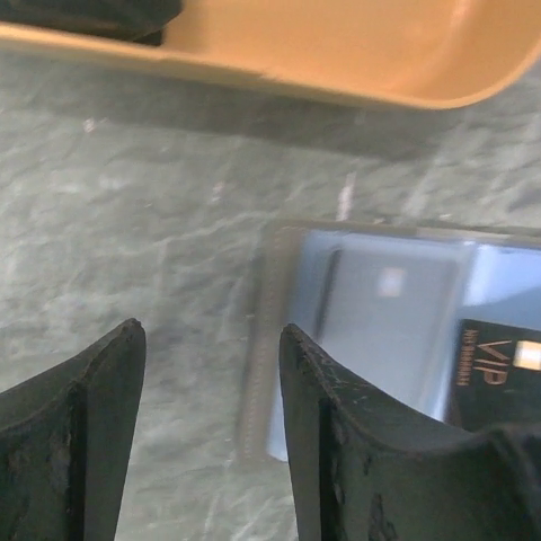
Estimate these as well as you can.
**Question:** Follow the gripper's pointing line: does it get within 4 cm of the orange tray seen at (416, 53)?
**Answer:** nope

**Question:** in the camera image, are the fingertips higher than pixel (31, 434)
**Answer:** yep

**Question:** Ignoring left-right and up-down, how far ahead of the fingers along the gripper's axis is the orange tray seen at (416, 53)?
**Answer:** 8.2 cm

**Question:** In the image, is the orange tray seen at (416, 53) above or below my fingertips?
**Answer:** above

